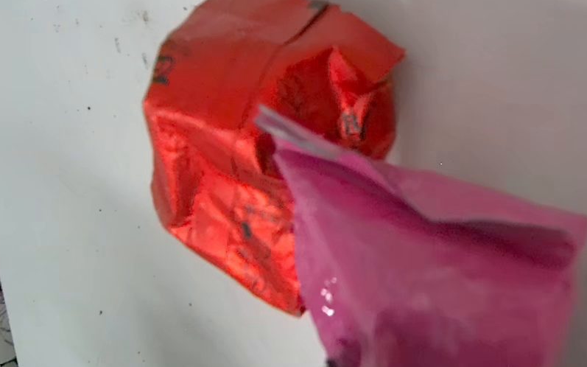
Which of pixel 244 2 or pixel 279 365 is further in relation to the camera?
pixel 279 365

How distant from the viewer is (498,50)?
0.08 metres

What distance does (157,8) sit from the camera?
0.539ft

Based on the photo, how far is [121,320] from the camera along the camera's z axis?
0.26 meters

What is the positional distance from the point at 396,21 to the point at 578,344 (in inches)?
2.65

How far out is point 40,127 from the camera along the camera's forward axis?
11.02 inches

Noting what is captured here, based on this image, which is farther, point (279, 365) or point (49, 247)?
point (49, 247)

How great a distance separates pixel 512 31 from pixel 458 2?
0.46 inches

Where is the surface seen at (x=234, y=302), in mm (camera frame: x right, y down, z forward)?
(-16, 35, 175)

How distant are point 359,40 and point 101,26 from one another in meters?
0.14

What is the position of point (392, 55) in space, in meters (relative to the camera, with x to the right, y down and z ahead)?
(0.020, -0.023, 0.094)

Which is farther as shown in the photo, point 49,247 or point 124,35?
point 49,247

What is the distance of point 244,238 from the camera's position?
112mm

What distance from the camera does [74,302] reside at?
0.31 metres

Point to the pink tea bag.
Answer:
(433, 292)

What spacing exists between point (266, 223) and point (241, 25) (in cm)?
3.9

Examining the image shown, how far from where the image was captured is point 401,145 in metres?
0.10

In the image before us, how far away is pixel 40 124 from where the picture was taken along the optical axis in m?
0.28

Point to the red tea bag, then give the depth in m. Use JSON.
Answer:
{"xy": [233, 138], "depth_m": 0.098}
